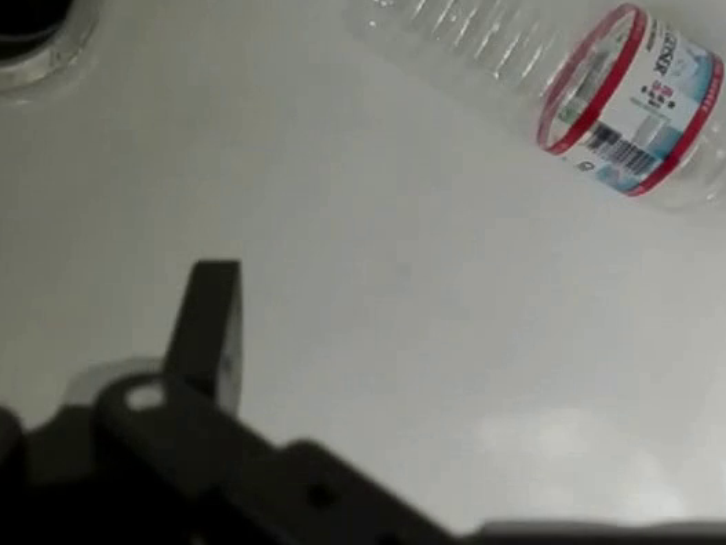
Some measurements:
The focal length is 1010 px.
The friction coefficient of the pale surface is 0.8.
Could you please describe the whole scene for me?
A dark gripper reaches in from the lower left over a smooth, pale surface. A clear, ribbed plastic bottle with a red, white and blue label lies on its side at the upper right, and part of a dark round object with a shiny rim shows at the upper left. Light reflects off the surface near the lower right.
how far the point at column 255, row 144 from point column 186, row 184
Give it in inches. Just the number.
1.5
Please tell me the depth of point column 276, row 131 as seen from the camera. Give it in inches. Just the number.
17.4
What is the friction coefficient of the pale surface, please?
It is 0.8.
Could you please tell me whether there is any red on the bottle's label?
Yes, there is.
Which is farther away in this picture, point column 40, row 464 or point column 186, row 184?
point column 186, row 184
I want to know how far point column 452, row 75 is from point column 288, row 453. Give it in inches. Just the number.
13.8
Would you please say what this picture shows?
A clear plastic bottle with a red-edged label lies on a pale surface, with a dark gripper in the foreground.
